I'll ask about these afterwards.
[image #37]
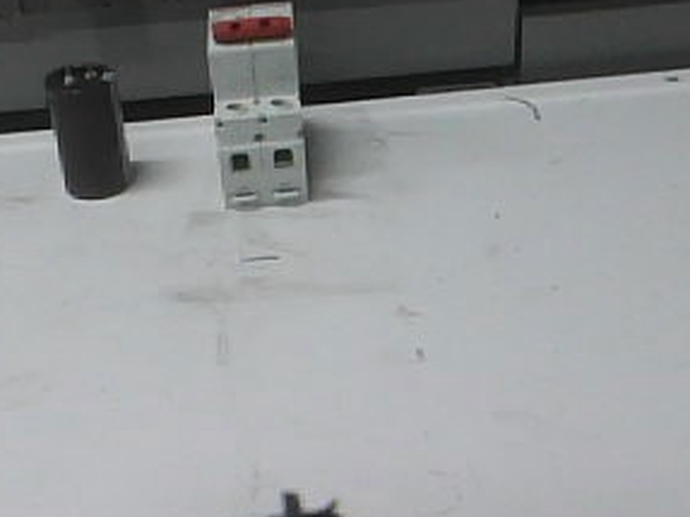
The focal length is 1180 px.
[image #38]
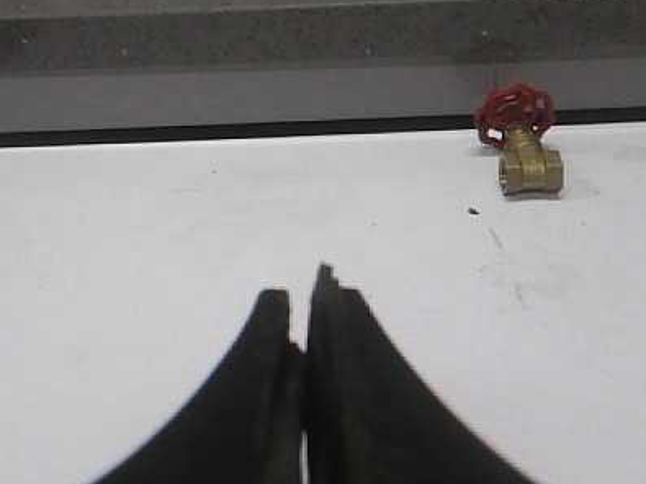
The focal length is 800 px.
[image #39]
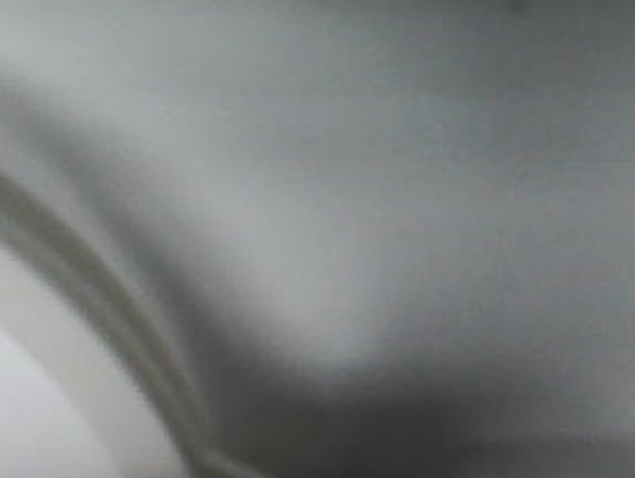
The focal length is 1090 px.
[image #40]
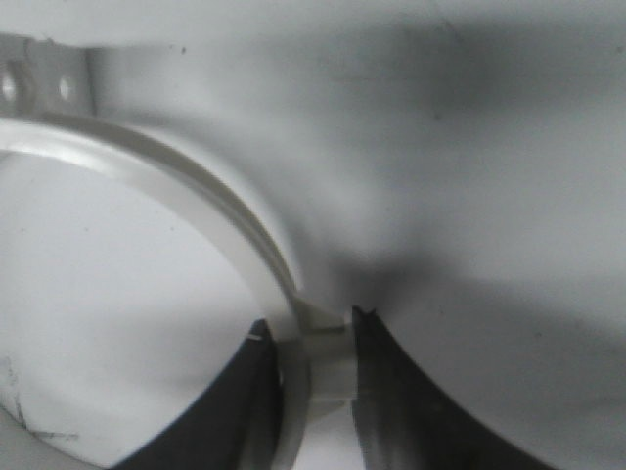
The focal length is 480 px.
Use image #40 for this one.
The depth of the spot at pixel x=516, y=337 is 5.1 inches.
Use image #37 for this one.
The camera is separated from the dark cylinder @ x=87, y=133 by 19.1 inches.
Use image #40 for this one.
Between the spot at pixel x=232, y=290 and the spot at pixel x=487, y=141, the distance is 3.1 inches.
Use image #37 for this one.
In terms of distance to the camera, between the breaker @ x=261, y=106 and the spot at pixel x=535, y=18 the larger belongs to the spot at pixel x=535, y=18.
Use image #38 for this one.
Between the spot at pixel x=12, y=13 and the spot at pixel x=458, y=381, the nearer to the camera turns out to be the spot at pixel x=458, y=381.
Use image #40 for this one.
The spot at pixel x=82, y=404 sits 6.0 inches from the camera.
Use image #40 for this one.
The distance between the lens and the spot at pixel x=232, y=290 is 5.5 inches.
